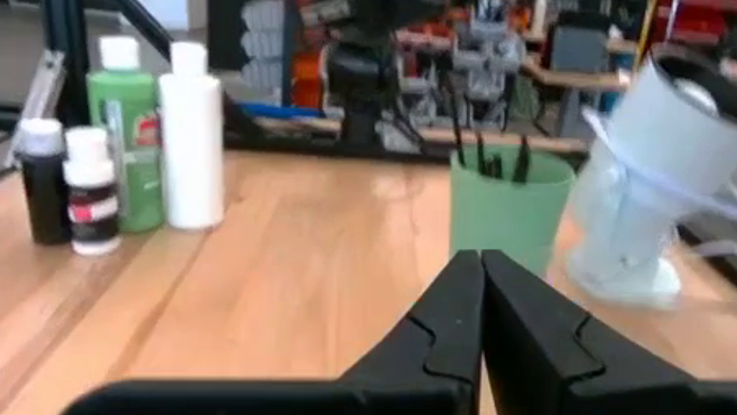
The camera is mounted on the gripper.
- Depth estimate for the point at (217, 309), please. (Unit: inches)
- 15.8 in
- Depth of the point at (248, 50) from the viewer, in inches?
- 103.4 in
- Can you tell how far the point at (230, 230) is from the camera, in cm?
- 51.2 cm
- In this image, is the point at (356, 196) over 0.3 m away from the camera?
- Yes
